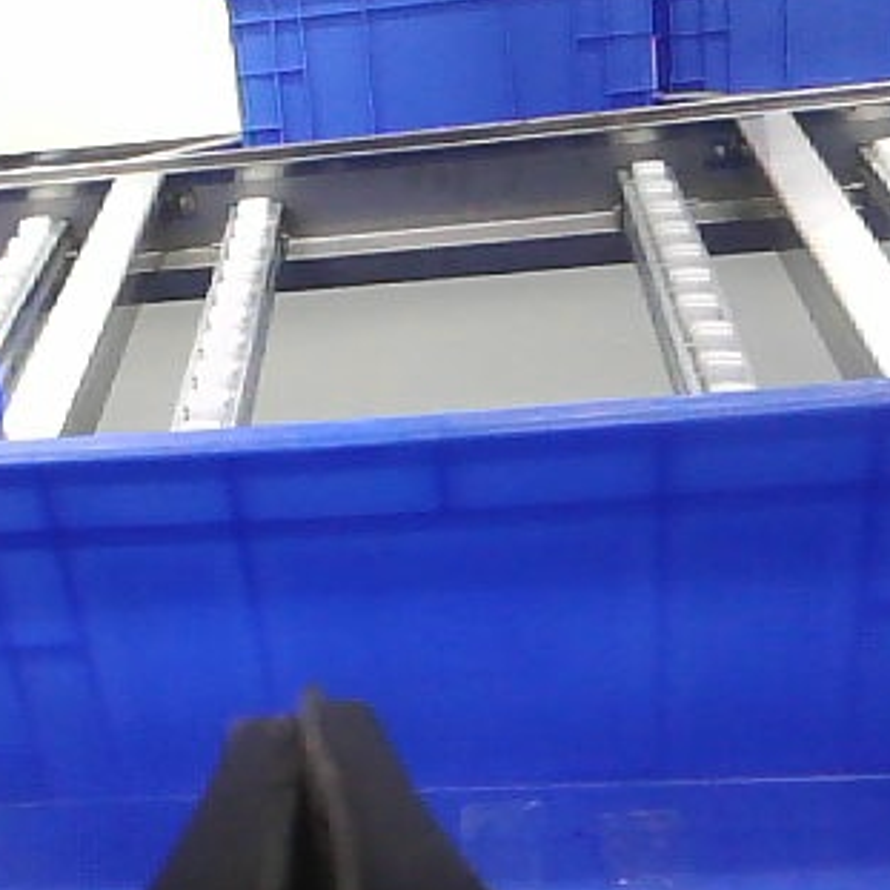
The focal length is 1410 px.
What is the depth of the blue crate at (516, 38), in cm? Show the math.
True span: about 43.1 cm
Edges: (238, 72), (650, 24)
Span in the image = sqrt((650 - 238)^2 + (72 - 24)^2) = 415 px
Depth = focal length * true span / span in the image = 1410 * 43.1 / 415 = 146.4 cm
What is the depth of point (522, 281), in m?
1.091
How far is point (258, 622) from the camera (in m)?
0.496
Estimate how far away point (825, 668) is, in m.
0.487
